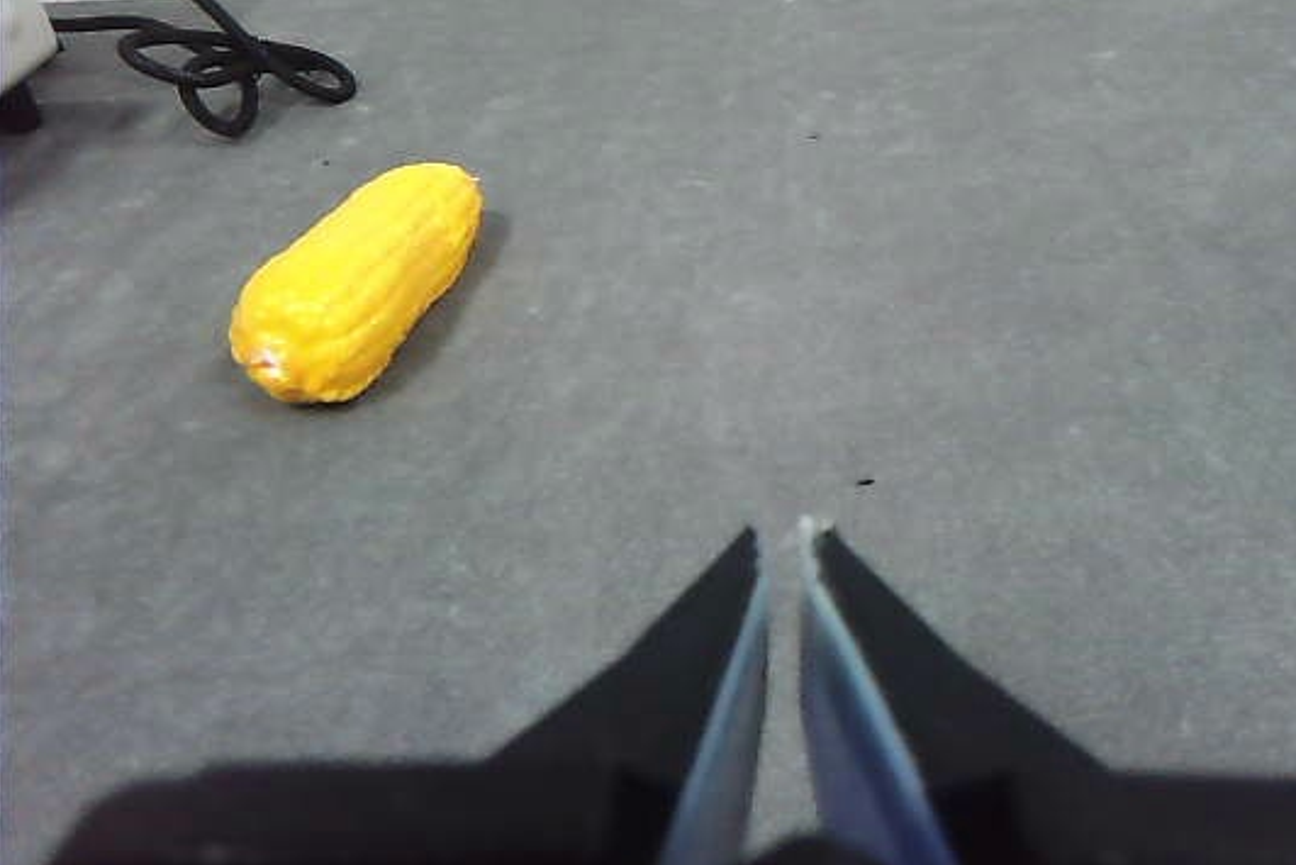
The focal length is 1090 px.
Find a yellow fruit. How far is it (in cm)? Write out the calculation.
Position in the image: (325, 313)
Opposite edges: (313, 229), (411, 327)
Size in pixels = sqrt((411 - 313)^2 + (327 - 229)^2) = 139 px
Physical size: about 4.5 cm
Distance = focal length * physical size / size in pixels = 1090 * 4.5 / 139 = 35.3 cm
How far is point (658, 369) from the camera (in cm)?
36.4
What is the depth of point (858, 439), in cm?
33.1
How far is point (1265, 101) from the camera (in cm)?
53.1
